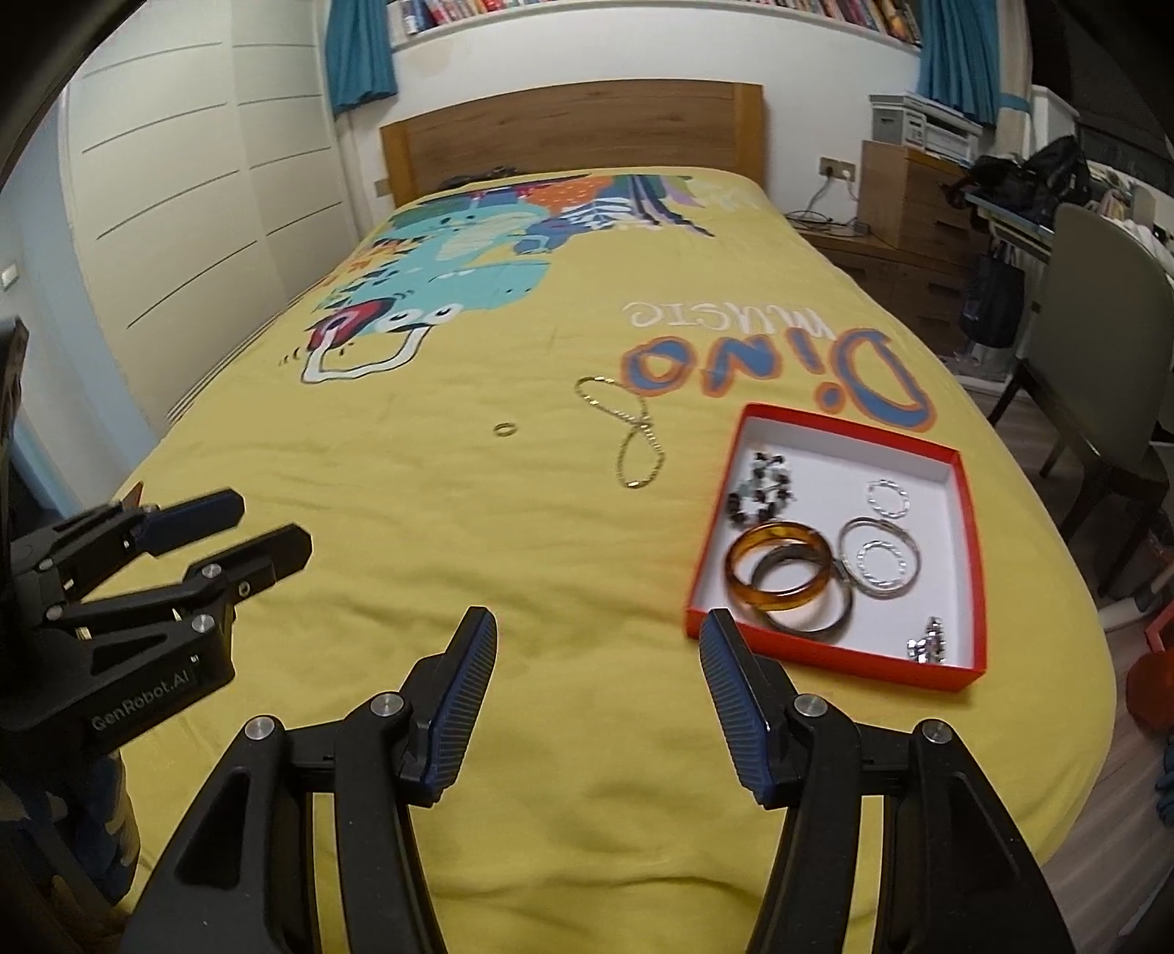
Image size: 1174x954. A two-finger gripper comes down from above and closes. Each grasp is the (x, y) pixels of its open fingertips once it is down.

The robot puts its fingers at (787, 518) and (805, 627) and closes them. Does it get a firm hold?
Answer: Yes

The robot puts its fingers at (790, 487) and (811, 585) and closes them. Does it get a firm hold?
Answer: No

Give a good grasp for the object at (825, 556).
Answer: [[795, 576], [839, 594]]

